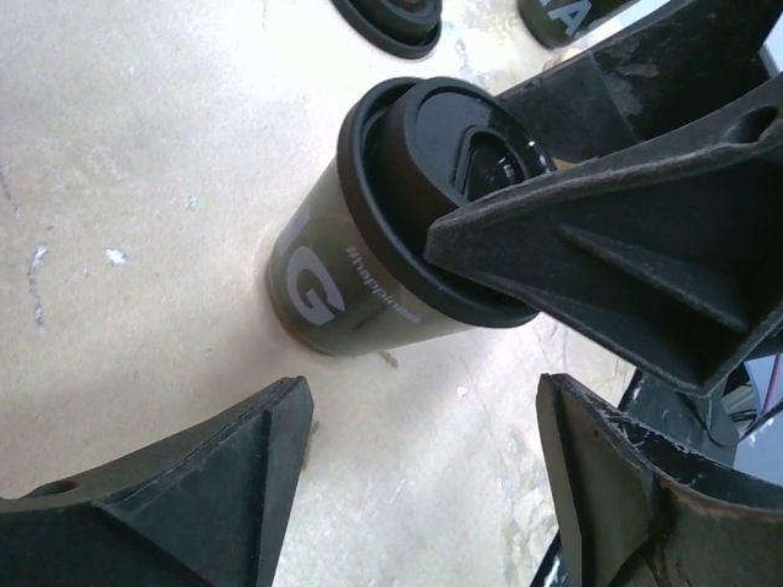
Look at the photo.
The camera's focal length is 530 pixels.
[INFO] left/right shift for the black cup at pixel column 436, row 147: 3 millimeters right
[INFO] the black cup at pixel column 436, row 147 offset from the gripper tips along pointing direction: 54 millimeters
